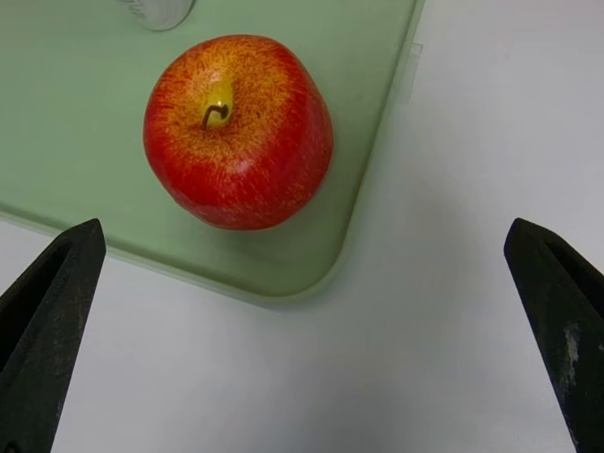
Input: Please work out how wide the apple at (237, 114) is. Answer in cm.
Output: 7.0 centimetres
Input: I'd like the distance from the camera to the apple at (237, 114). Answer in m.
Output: 0.200 metres
